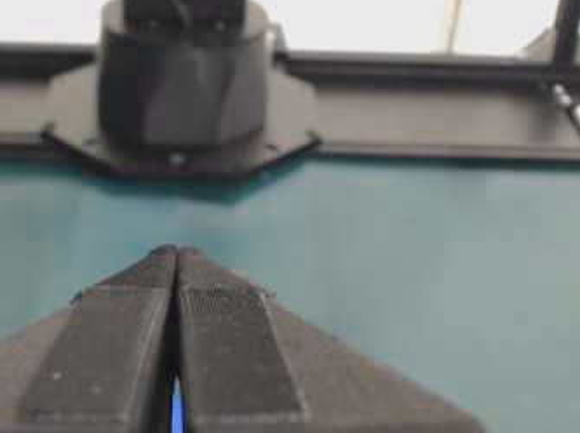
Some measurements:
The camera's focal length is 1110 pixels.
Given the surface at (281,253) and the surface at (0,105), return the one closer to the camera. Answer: Pretty sure it's the surface at (281,253).
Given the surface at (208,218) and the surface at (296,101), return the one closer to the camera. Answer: Pretty sure it's the surface at (208,218).
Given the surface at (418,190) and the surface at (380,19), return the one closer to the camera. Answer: Pretty sure it's the surface at (418,190).
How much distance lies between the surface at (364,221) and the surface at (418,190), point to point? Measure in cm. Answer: Just about 6.2 cm.
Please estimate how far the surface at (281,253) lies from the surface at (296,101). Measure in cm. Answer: Straight line: 20.4 cm.
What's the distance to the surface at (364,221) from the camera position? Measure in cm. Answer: It's 74.5 cm away.
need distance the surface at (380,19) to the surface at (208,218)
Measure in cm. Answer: 89.5 cm
